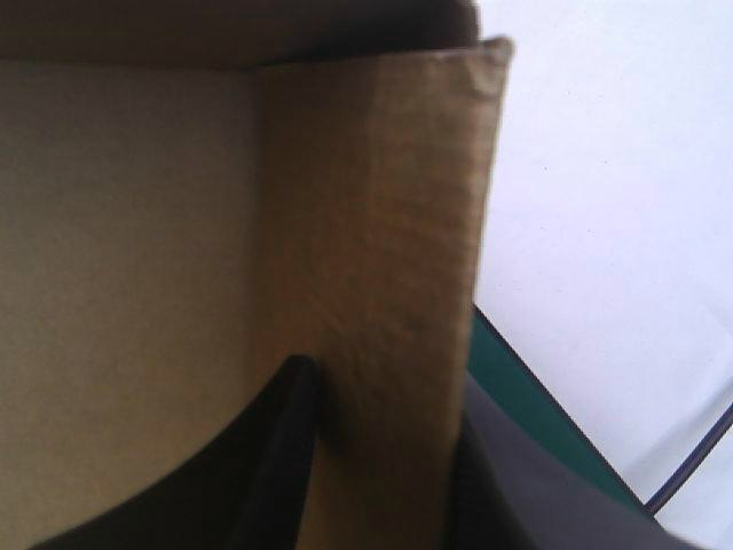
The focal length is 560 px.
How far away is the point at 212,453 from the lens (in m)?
0.081

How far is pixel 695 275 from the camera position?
0.294 meters

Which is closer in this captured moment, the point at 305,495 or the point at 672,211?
the point at 305,495

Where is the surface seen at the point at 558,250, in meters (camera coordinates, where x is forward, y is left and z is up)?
(0.277, -0.094, -0.001)

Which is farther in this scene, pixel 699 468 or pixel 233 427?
pixel 699 468

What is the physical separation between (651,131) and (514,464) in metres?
0.240

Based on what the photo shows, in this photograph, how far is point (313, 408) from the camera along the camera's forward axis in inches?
4.43

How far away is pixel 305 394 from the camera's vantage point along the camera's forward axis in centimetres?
10.3

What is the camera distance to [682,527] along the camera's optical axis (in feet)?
1.093

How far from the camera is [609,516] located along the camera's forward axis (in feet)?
0.219

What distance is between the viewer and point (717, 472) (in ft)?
1.082

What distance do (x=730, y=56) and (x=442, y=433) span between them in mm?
271

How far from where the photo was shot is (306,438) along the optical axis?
10.7 centimetres

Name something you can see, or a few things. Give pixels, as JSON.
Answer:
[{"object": "upright wall", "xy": [378, 195]}]

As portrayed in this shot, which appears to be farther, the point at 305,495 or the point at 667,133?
the point at 667,133

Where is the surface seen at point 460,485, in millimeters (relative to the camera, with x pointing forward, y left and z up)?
(88, -15, -37)

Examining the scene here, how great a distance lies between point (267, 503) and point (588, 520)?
39mm

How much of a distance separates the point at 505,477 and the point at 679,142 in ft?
0.832
